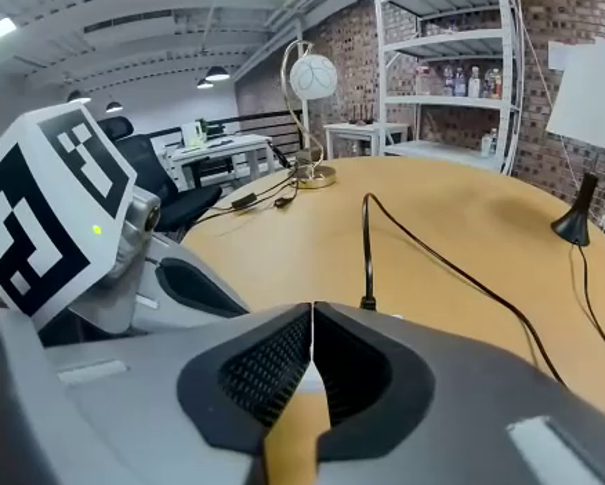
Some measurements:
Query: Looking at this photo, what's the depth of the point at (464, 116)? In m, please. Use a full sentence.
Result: Relative to the camera, the point at (464, 116) sits at a depth of 1.31 m.
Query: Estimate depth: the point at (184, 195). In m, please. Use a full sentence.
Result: The distance between the camera and the point at (184, 195) comes out to 1.35 m.
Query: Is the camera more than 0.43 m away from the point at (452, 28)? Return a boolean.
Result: True
